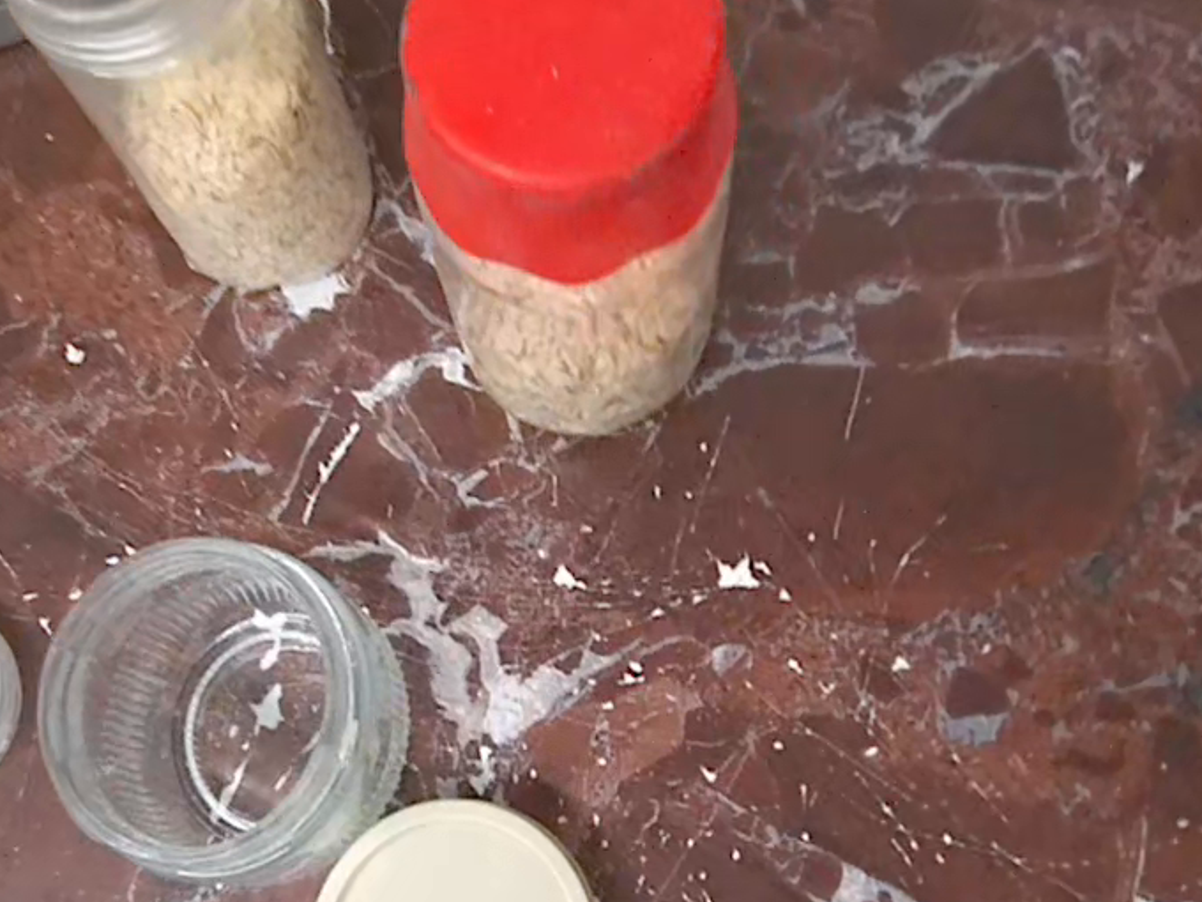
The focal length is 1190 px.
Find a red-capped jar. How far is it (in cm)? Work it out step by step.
Position in the image: (561, 23)
Edge pixels: (409, 163), (731, 156)
Apparent size = sqrt((731 - 409)**2 + (163 - 156)**2) = 322 px
True size ~ 6.6 cm
Depth = focal length * true size / apparent size = 1190 * 6.6 / 322 = 24.4 cm
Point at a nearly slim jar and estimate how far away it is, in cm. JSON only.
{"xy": [220, 45], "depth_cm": 27.6}
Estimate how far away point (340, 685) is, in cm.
28.5
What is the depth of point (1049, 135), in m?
0.36
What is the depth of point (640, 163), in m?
0.23
